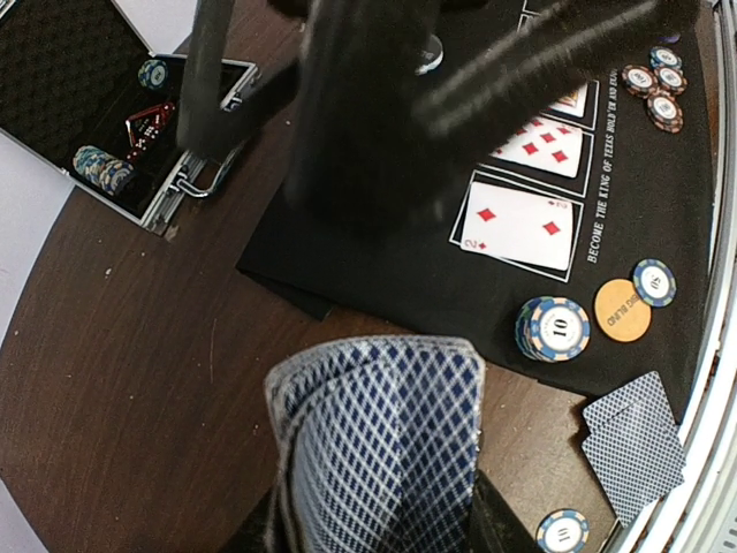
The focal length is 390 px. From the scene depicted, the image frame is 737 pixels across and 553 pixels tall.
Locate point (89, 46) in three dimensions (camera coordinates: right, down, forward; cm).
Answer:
(-34.9, -29.0, 31.2)

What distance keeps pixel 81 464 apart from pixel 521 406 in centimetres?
43.2

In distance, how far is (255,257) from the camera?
30.0 cm

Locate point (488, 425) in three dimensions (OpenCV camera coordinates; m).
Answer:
(0.077, 0.097, 0.254)

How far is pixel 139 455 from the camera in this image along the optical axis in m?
0.290

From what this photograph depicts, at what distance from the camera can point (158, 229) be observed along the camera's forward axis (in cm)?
33.9

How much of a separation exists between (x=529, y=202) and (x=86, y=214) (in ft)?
1.623

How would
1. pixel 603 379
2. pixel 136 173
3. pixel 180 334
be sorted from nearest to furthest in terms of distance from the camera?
pixel 603 379 → pixel 180 334 → pixel 136 173

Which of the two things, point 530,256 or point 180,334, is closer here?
point 530,256

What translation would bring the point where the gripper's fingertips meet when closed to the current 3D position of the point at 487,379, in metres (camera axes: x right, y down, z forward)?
(0.076, 0.013, 0.169)

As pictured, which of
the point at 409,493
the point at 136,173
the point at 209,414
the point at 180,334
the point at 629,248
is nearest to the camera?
the point at 409,493

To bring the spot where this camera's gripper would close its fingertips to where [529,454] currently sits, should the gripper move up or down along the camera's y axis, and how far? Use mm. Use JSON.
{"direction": "down", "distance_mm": 65}

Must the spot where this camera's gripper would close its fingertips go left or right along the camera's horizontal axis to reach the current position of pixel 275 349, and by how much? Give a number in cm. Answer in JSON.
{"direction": "left", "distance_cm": 8.3}

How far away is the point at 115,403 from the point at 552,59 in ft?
1.355

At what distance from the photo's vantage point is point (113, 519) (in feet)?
0.907

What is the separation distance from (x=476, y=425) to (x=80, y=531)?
1.539 ft

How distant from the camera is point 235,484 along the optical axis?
0.270 m

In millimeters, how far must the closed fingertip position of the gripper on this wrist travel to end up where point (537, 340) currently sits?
165

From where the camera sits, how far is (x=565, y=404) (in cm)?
24.8

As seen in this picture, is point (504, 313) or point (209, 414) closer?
point (504, 313)

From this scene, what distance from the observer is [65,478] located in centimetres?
29.6

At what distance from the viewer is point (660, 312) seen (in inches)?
9.60

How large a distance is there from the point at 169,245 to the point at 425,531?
0.359 metres

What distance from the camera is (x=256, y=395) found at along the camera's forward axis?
0.288m

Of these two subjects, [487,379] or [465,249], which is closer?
[487,379]

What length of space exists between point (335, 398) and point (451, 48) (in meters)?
0.391

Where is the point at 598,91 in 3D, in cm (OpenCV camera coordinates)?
(21.7, -19.4, 30.8)
